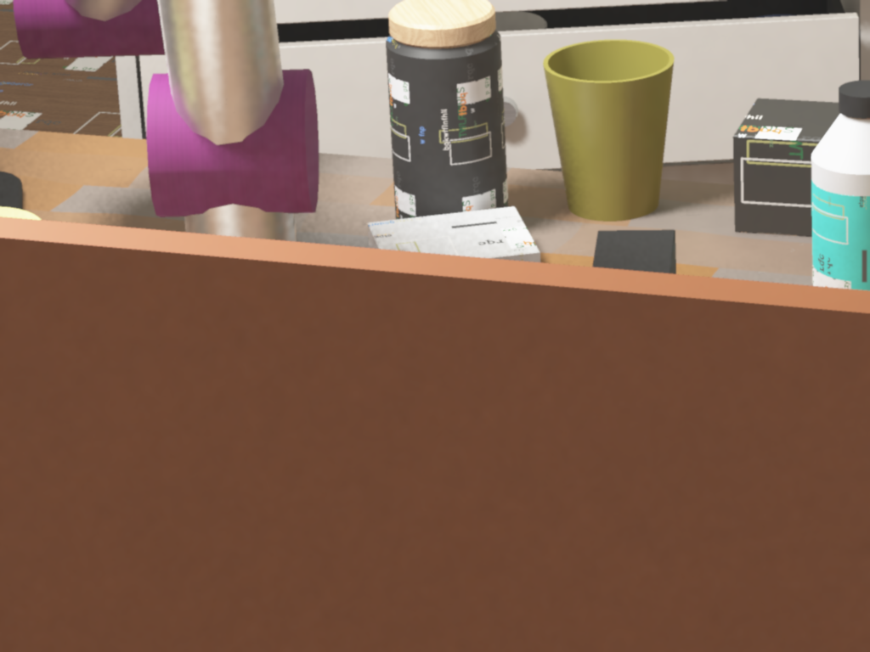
Say how far the jar at (x=446, y=108) is from the cup at (x=610, y=125).
a: 0.50 m b: 0.18 m c: 0.30 m d: 0.11 m

d: 0.11 m

Distance from camera to the cup at (x=610, y=125): does it exceed 3 m?
a: Yes b: No

b: No

depth from camera for the spot at (x=782, y=182)
a: 2.34 m b: 1.15 m

a: 2.34 m

What's the depth to the jar at (x=446, y=108)?
a: 8.27 m b: 1.23 m c: 4.38 m d: 2.32 m

d: 2.32 m

